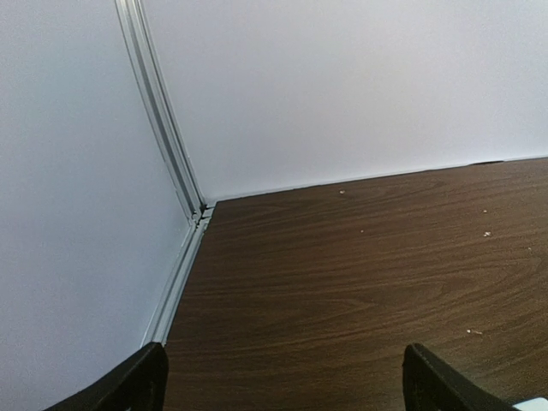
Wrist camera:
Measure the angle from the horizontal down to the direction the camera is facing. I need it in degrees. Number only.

30

